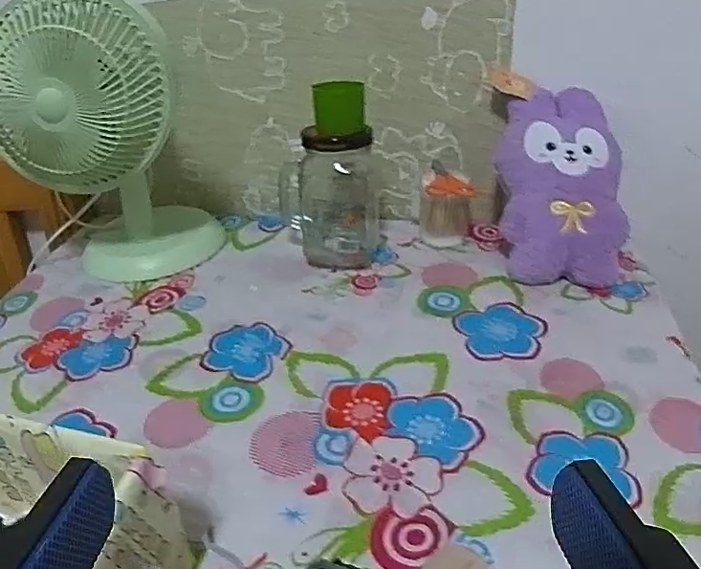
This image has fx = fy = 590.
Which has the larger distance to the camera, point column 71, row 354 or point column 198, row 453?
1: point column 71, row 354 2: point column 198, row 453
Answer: 1
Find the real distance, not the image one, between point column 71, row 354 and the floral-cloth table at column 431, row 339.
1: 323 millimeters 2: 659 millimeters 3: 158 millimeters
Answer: 1
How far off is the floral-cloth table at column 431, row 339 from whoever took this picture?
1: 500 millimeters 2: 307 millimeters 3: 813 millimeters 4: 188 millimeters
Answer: 1
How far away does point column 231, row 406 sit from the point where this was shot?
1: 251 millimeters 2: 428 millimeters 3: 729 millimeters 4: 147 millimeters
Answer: 2
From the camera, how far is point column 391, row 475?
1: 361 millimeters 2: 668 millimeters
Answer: 1
